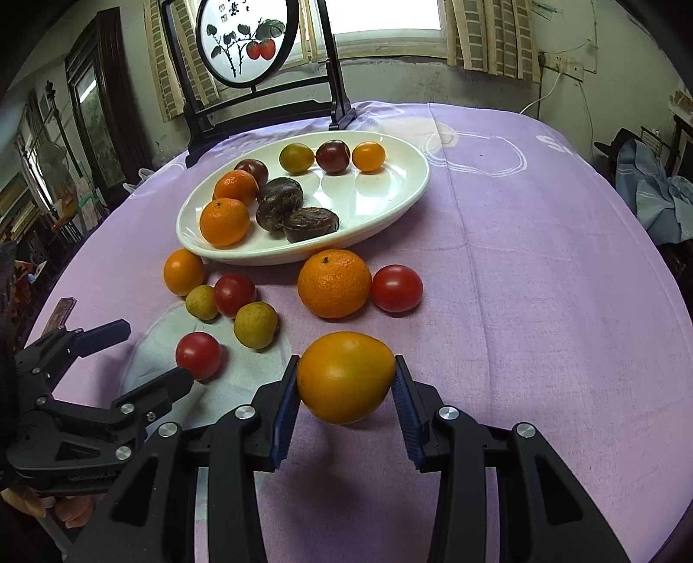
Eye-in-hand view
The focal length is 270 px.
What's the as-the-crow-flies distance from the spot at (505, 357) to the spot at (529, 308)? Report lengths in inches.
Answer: 1.6 in.
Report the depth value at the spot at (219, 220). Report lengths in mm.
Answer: 194 mm.
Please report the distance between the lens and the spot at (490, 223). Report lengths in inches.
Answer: 7.8 in.
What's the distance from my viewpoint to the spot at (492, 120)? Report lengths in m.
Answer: 0.364 m.
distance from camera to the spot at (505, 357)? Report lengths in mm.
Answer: 128 mm.
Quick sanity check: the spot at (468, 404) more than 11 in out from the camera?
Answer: No.
